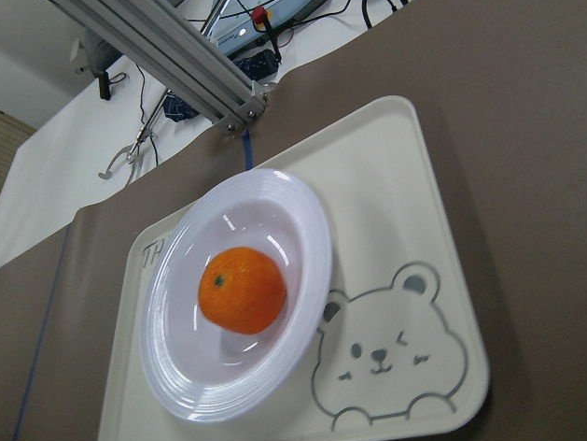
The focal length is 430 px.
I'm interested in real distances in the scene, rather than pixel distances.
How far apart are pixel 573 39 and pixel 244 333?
0.33 meters

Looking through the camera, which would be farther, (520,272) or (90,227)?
(90,227)

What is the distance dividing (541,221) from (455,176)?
0.07 metres

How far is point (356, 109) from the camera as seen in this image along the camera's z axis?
1.357 ft

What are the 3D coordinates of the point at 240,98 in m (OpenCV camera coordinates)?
(-0.060, -0.139, 0.491)

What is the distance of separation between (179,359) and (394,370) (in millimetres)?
215

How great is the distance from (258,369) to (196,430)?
107mm

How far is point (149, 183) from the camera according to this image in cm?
60.5

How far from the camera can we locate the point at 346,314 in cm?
33.0

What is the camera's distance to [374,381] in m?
0.29

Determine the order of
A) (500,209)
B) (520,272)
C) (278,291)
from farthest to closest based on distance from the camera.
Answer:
(278,291) > (500,209) > (520,272)

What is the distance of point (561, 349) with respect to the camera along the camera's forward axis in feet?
0.78

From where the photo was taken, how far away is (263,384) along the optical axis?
0.31m

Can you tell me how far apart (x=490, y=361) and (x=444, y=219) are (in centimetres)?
9.6

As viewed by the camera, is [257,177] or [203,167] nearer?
[257,177]

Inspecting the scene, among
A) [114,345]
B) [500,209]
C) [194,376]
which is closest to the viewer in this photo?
[500,209]

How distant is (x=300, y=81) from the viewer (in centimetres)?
48.1

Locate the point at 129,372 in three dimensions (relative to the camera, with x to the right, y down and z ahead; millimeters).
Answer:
(-176, 163, 463)

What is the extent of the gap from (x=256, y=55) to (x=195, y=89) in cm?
31.3

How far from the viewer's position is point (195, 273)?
1.450 ft

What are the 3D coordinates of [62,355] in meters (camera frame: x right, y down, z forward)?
(-0.300, 0.176, 0.562)

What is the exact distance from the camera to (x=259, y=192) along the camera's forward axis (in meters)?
0.40

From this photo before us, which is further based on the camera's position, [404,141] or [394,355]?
[404,141]
